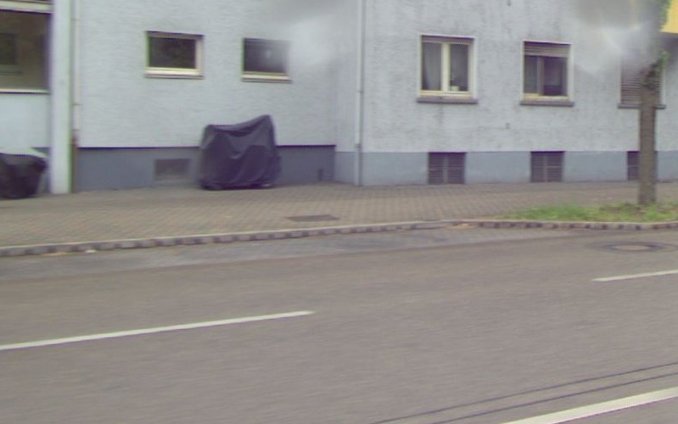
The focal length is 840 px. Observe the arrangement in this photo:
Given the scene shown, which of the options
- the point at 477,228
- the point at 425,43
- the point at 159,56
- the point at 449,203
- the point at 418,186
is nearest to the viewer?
the point at 477,228

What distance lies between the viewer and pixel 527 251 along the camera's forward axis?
9.39 meters

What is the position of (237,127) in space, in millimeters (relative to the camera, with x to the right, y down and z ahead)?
(-1997, -1642, 17215)

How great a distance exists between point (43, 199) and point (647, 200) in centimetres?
990

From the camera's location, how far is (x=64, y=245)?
36.6 ft

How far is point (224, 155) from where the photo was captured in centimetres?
1697

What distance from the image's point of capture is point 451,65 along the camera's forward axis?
18.9m

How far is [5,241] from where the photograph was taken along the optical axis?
35.5 feet

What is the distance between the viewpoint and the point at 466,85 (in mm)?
18638

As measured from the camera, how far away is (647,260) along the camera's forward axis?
8.59 metres

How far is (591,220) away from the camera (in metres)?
12.4

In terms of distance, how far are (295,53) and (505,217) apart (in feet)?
24.5

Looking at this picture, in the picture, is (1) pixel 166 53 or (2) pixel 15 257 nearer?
(2) pixel 15 257

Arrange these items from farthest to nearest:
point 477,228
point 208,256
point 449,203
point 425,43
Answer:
point 425,43 > point 449,203 > point 477,228 > point 208,256

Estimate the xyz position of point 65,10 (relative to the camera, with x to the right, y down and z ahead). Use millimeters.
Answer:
(-4973, -3608, 16099)

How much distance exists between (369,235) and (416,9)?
802cm

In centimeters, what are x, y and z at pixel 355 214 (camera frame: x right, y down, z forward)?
(29, 4, 1294)

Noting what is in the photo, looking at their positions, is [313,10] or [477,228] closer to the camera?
[477,228]

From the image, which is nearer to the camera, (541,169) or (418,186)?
(418,186)

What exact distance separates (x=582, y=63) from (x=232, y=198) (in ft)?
31.4

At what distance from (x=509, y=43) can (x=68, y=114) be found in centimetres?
939

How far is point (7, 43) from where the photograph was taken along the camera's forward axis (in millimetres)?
17399

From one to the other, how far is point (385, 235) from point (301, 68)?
27.0ft
